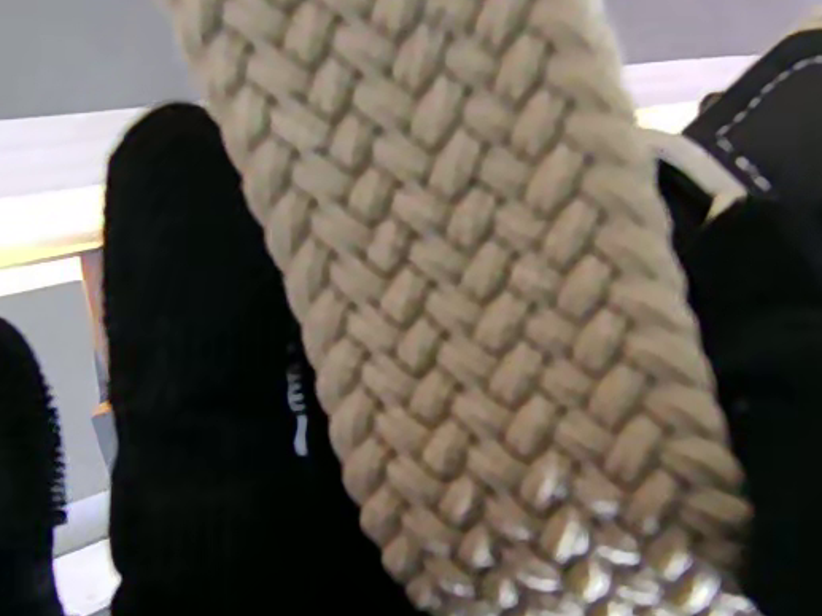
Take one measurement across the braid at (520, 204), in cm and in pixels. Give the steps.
Physical size ≈ 3.3 cm
Edges: (284, 282), (653, 161)
Size in pixels = sqrt((653 - 284)^2 + (282 - 161)^2) = 388 px
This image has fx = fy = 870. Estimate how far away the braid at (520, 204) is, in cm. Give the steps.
Depth = focal length * physical size / size in pixels = 870 * 3.3 / 388 = 7.4 cm
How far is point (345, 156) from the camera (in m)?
0.073
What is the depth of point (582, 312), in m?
0.070
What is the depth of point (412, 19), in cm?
7.0
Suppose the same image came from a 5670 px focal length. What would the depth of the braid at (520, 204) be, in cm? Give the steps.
Depth = focal length * physical size / size in pixels = 5670 * 3.3 / 388 = 48.2 cm
